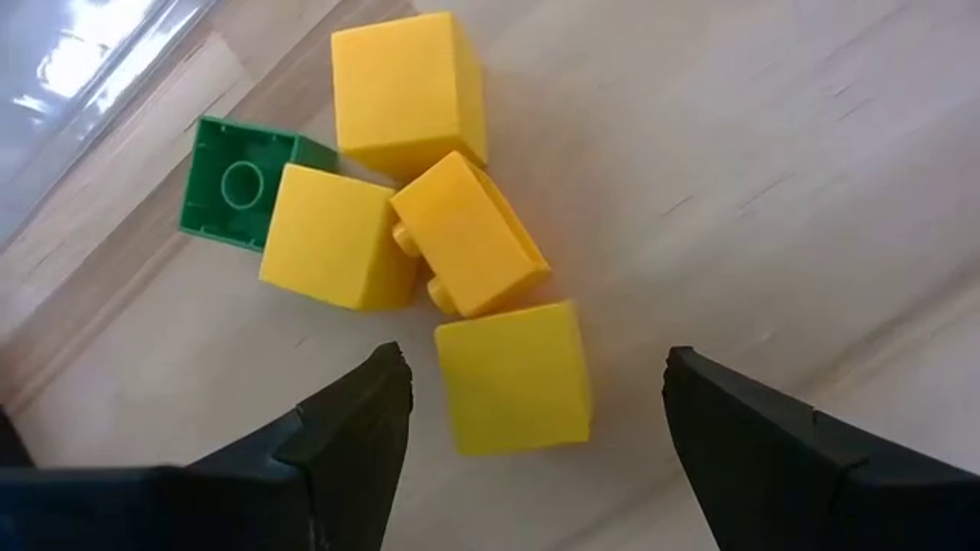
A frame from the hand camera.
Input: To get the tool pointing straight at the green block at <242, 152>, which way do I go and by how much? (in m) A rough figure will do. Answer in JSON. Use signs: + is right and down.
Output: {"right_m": -0.08, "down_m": -0.04}
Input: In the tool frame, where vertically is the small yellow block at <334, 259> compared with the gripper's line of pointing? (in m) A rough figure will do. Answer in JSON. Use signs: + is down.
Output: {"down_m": -0.02}
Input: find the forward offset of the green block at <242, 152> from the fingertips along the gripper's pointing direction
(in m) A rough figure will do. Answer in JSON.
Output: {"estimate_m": 0.04}
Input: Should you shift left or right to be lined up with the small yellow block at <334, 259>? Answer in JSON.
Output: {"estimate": "left"}
